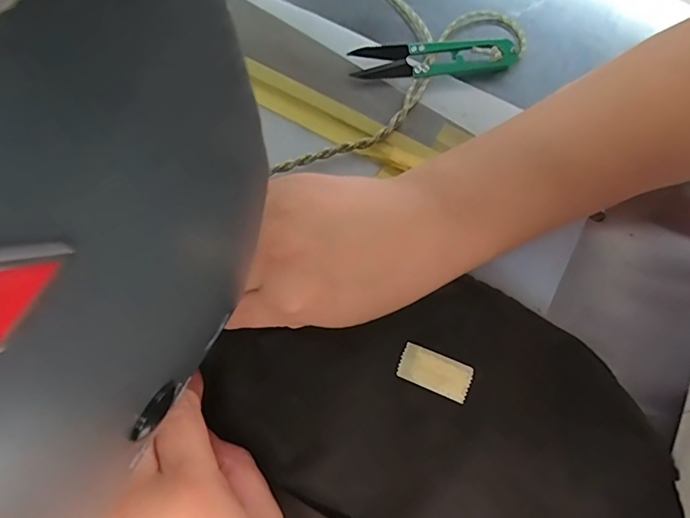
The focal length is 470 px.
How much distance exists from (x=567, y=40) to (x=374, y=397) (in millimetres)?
266

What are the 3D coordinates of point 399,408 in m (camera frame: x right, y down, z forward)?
(0.027, 0.073, 0.228)

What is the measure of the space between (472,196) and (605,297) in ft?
0.661

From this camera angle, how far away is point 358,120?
28.5 cm

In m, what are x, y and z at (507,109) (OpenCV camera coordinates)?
(0.104, -0.096, 0.297)

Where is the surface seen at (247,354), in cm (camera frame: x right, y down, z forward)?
(-4.9, 4.8, 23.5)

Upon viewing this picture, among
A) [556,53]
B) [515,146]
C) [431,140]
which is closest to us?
[515,146]

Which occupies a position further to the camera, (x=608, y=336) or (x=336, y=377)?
(x=608, y=336)

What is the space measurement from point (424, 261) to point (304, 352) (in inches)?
3.00

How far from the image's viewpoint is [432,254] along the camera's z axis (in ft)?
0.694

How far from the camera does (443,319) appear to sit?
0.791ft

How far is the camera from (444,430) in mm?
224

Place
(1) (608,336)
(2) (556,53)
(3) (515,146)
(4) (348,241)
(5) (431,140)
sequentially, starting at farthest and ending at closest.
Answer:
(1) (608,336) → (2) (556,53) → (5) (431,140) → (3) (515,146) → (4) (348,241)

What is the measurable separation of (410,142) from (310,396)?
0.158 metres

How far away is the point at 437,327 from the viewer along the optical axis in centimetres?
24.1

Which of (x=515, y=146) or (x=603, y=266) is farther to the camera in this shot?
(x=603, y=266)

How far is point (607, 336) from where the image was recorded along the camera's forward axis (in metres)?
0.359

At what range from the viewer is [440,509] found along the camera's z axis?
0.213 m

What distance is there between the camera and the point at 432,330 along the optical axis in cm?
24.1

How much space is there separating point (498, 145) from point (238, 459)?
0.188 metres

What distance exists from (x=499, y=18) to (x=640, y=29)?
105mm

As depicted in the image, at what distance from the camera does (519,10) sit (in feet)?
1.078
